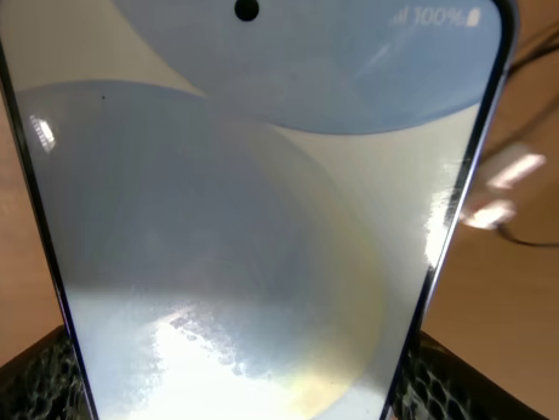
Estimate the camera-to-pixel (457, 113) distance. 6.3 cm
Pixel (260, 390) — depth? 9.3 cm
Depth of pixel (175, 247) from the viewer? 7.3 cm
